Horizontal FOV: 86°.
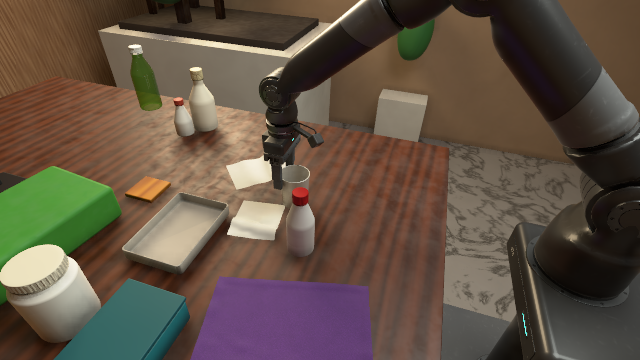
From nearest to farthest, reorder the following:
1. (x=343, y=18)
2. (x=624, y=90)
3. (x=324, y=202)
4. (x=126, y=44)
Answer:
1. (x=343, y=18)
2. (x=324, y=202)
3. (x=126, y=44)
4. (x=624, y=90)

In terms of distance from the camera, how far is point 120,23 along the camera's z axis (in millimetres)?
2009

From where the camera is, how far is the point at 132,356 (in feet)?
1.678

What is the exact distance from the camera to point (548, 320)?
0.580 m

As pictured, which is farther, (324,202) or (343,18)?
(324,202)

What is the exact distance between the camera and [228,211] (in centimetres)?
83.3

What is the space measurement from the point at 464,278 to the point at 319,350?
1275mm

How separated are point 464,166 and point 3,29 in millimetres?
2804

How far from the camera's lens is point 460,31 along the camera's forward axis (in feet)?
7.211

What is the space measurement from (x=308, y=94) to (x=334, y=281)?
5.153 feet

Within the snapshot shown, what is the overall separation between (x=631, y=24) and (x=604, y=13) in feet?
0.517

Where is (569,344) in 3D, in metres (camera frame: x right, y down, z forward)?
(0.396, 0.261, 0.548)

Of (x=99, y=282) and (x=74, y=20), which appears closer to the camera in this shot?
(x=99, y=282)

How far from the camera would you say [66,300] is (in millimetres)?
545

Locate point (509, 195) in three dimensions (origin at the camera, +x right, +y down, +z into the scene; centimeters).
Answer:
(118.1, 9.7, 215.3)

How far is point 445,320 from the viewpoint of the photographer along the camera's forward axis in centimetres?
114.0

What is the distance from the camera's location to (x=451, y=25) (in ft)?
7.198

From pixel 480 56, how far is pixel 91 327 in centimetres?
243.5

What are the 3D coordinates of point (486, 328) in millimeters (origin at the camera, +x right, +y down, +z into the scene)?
(541, 482, 1122)

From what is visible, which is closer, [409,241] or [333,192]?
[409,241]

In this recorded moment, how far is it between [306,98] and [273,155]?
1.389 meters

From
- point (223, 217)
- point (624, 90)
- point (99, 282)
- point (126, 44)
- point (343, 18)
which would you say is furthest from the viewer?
point (624, 90)

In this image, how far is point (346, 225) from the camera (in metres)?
0.827
